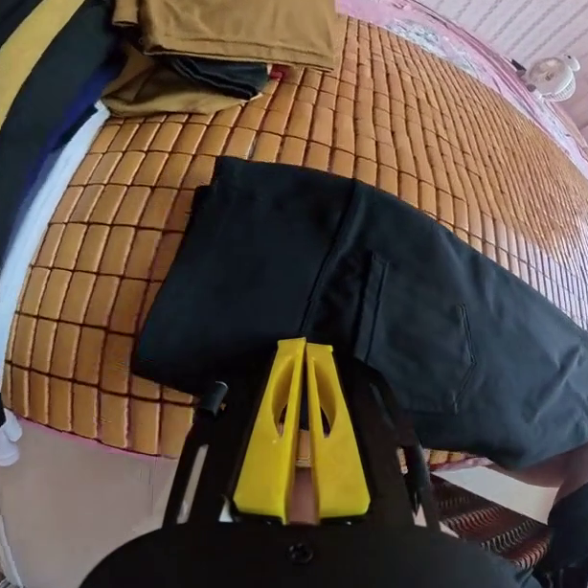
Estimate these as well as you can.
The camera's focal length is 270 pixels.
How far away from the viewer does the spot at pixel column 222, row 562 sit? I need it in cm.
3.5 centimeters

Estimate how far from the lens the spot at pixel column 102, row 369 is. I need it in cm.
16.5 centimeters

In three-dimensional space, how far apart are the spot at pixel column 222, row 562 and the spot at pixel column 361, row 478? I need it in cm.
4.0 centimeters

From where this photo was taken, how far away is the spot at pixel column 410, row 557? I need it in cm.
3.4 centimeters

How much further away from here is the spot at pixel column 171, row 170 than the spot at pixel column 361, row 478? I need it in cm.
16.2 centimeters

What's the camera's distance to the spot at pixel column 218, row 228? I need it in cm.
18.5 centimeters

